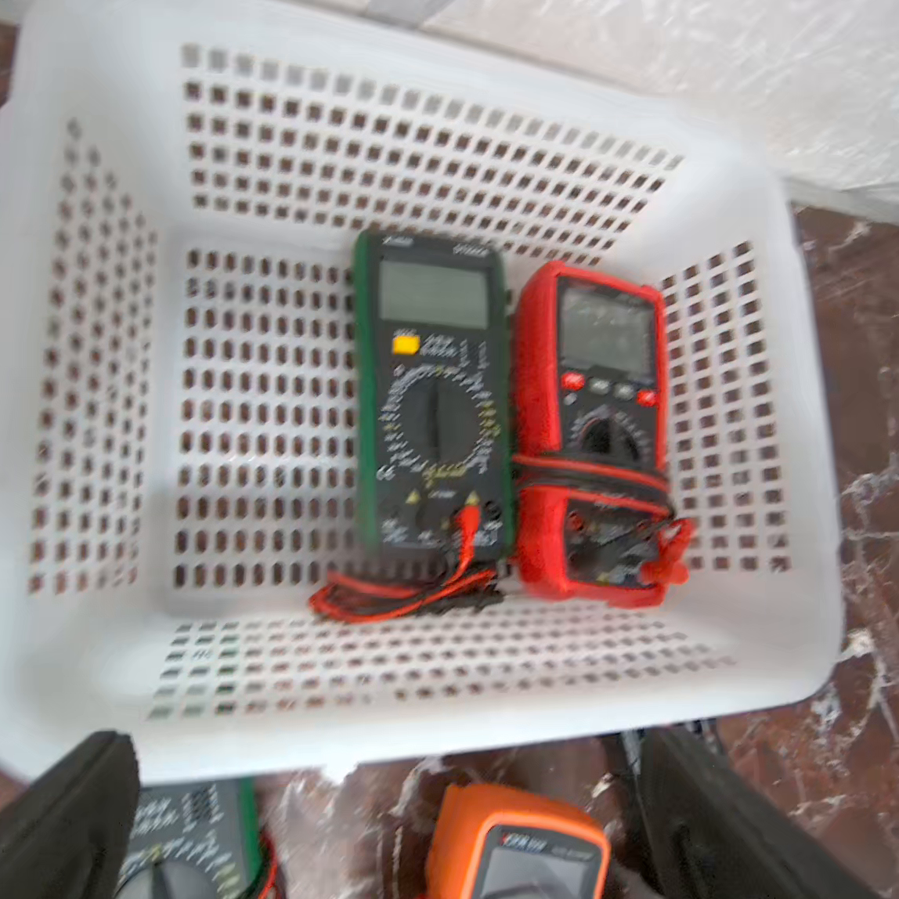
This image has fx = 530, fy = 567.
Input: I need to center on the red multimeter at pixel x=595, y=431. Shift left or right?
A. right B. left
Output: A
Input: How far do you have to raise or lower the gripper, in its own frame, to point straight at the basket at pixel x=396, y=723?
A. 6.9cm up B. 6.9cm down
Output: B
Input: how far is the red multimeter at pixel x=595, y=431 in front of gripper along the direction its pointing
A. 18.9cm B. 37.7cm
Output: A
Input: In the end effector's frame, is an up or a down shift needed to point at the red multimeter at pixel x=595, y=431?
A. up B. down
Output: B
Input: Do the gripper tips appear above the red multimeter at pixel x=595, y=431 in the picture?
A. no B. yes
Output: A
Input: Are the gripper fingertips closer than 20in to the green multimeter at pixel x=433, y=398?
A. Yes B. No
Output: A
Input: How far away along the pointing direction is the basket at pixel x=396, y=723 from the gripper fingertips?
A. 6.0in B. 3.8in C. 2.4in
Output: C
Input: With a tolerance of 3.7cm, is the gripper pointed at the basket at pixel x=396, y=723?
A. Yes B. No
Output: B
